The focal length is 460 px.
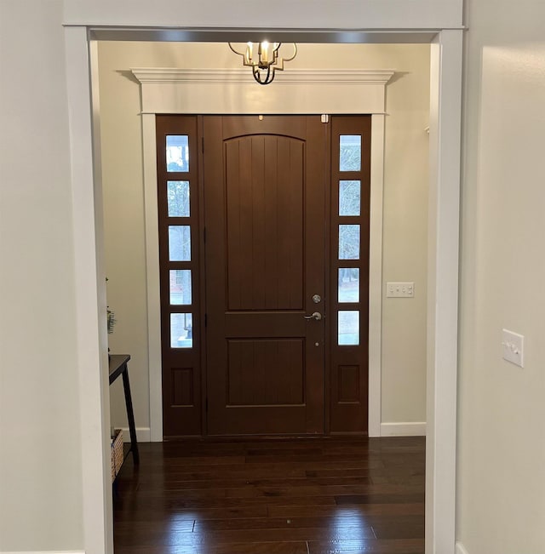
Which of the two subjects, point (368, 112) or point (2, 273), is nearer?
point (2, 273)

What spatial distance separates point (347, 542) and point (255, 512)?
0.50 m

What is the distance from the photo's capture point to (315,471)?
283 cm

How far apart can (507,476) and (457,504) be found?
0.43 meters

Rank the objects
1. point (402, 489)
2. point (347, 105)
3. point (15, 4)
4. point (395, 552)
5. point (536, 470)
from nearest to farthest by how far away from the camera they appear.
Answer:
point (536, 470)
point (15, 4)
point (395, 552)
point (402, 489)
point (347, 105)

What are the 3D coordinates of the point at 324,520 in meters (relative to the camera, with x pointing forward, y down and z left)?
(2.34, 1.23, -0.26)

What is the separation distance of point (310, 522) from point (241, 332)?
1.33m

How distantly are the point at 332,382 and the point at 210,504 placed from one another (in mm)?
1222

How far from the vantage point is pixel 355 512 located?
94.8 inches

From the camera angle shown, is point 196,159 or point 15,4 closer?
point 15,4

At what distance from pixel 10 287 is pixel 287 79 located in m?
2.20

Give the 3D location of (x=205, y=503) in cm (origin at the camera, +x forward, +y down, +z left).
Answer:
(250, 123, 36)

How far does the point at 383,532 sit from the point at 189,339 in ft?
5.65

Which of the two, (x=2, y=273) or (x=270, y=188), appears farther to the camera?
(x=270, y=188)

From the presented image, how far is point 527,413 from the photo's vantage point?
1.43m

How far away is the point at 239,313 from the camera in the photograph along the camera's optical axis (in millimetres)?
3262

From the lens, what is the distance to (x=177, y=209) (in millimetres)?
3191

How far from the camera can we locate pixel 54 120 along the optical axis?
1.74 meters

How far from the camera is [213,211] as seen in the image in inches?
125

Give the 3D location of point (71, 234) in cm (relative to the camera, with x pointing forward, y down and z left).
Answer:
(178, -16, 77)

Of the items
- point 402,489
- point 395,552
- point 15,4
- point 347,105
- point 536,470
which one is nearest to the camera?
point 536,470

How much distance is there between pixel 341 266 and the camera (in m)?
3.26

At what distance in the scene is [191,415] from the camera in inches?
130
